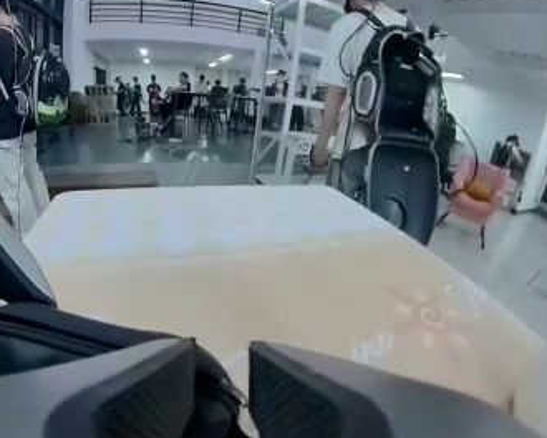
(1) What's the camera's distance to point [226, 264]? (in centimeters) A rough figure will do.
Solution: Approximately 28 cm
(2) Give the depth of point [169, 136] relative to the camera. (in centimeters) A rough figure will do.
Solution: Approximately 335 cm
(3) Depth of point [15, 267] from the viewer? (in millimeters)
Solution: Approximately 103 mm
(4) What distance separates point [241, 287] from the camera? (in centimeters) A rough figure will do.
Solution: Approximately 25 cm
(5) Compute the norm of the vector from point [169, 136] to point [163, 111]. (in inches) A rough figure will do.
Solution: Approximately 19 in
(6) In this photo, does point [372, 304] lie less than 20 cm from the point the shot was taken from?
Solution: No
